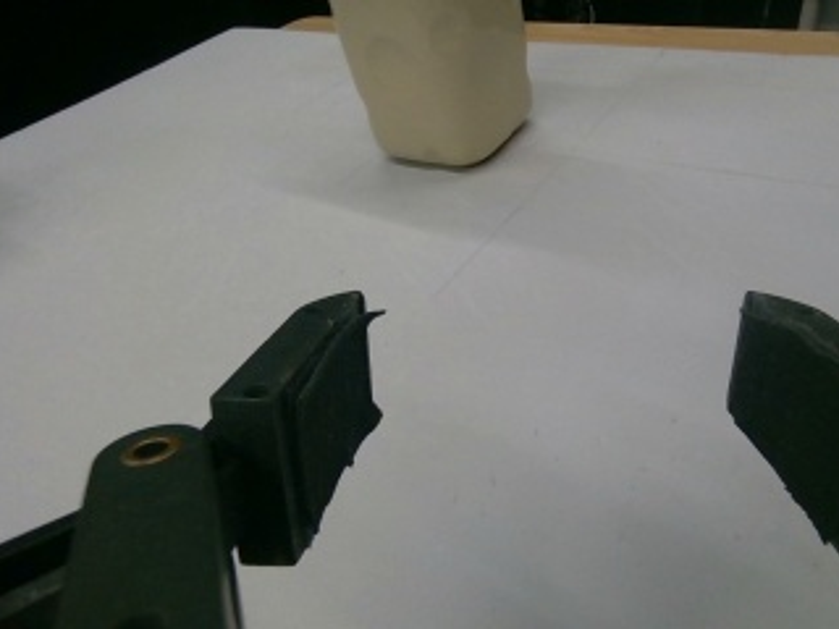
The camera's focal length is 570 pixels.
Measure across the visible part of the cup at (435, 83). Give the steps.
Real size ≈ 9.9 cm
Edge pixels: (355, 83), (530, 83)
Apparent size = 530 − 355 = 175 px
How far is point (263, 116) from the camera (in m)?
0.44
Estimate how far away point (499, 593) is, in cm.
15.8
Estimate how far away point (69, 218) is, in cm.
36.8
